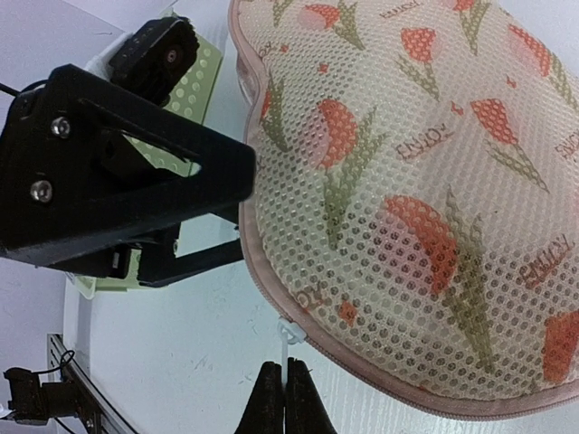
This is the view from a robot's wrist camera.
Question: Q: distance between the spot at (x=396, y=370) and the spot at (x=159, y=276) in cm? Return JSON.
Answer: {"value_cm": 12.5}

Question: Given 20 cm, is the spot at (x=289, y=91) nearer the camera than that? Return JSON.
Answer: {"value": true}

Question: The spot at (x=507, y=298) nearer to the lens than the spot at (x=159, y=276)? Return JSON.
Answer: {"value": true}

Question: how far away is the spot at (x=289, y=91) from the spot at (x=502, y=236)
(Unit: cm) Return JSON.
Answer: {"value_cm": 9.7}

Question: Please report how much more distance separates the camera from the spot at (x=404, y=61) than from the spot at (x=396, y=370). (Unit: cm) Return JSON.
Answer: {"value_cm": 3.5}

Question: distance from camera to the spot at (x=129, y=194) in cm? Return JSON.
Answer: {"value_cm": 7.7}

